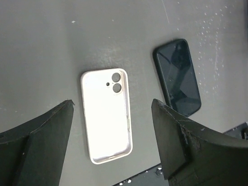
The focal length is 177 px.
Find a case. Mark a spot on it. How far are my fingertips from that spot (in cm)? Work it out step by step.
Where the fingertips would meet: pixel (111, 104), depth ~ 14.9 cm
Case: pixel (106, 113), depth ~ 29.3 cm
Forward = object depth - fingertip depth = 29.3 - 14.9 = 14.4 cm
Right of the fingertips ~ -0.8 cm
Down from the fingertips ~ 3.3 cm
Straight-line distance = sqrt(forward**2 + right**2 + down**2) = sqrt(14.4**2 + (-0.8)**2 + 3.3**2) = 14.8 cm
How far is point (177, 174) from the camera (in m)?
0.090
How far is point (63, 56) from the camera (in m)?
0.259
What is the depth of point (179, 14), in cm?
33.0
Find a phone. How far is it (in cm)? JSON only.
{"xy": [177, 77], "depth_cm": 32.8}
